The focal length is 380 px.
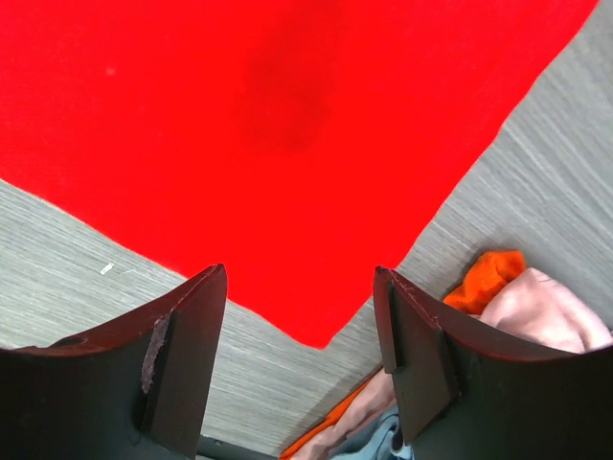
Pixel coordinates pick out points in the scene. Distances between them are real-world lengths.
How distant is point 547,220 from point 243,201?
0.196 m

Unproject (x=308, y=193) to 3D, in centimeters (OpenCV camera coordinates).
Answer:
(0.1, -2.0, 20.3)

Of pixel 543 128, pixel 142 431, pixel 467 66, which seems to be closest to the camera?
pixel 142 431

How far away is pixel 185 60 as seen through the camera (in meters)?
0.164

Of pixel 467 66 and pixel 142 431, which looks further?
pixel 467 66

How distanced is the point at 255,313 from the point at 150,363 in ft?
0.511

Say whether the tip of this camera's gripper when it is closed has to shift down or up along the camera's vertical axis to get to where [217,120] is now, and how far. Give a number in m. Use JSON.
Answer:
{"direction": "up", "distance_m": 0.070}

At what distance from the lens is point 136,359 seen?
0.072m

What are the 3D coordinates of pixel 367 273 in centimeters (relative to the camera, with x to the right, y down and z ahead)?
(3.7, 2.7, 23.5)

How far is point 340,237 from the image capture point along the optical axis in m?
0.219

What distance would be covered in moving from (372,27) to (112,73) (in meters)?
0.118

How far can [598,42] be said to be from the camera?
19.5cm

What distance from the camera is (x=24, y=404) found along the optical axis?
4.9 cm

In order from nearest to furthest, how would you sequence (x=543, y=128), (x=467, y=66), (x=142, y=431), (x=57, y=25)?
1. (x=142, y=431)
2. (x=57, y=25)
3. (x=467, y=66)
4. (x=543, y=128)

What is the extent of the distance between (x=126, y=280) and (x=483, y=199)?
21.2 cm

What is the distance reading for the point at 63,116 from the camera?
0.165 m

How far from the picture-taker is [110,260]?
0.655 feet

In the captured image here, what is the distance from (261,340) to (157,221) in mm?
102

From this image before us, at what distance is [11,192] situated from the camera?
17.5 centimetres

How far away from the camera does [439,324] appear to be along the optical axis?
0.087 metres

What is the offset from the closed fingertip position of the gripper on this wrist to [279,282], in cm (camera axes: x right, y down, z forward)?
(-1.4, 1.4, 7.6)

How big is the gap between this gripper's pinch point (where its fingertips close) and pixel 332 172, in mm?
72

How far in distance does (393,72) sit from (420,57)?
0.60 inches

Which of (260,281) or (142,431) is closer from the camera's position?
(142,431)

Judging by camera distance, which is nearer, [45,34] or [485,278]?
[45,34]

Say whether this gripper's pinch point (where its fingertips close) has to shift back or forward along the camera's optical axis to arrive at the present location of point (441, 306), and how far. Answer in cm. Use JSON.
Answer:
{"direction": "back", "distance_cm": 4.9}

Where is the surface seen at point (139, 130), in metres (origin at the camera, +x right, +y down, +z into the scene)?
(-0.079, -0.046, 0.174)
